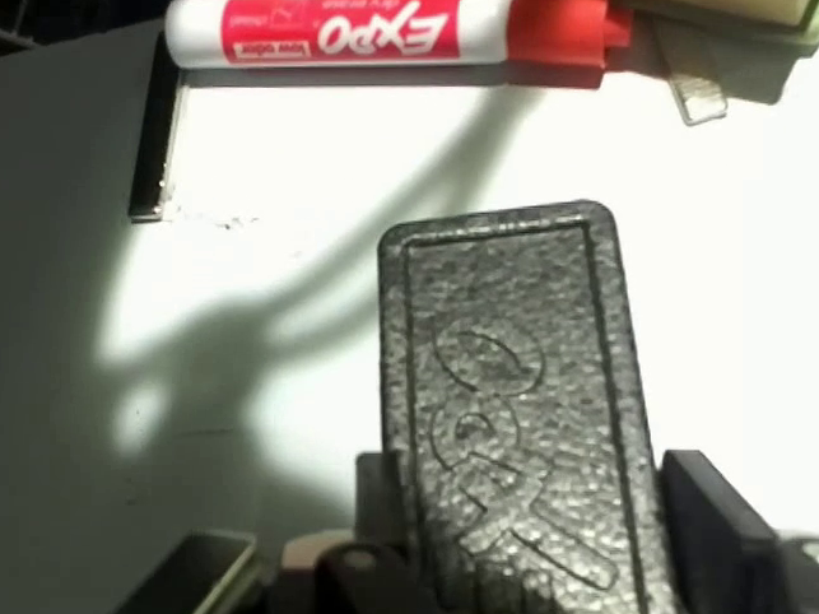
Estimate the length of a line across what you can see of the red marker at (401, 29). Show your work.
Actual span ≈ 12.2 cm
Opposite edges: (166, 29), (629, 29)
Span in pixels = 629 − 166 = 463 px
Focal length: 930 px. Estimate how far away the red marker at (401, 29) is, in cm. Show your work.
Depth = focal length × actual span ÷ span in pixels = 930 × 12.2 ÷ 463 = 24.5 cm
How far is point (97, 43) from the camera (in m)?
0.277
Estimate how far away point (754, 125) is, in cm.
21.7
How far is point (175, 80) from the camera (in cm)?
26.3
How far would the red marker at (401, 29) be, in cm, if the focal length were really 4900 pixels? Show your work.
Depth = focal length × actual span ÷ span in pixels = 4900 × 12.2 ÷ 463 = 129.1 cm
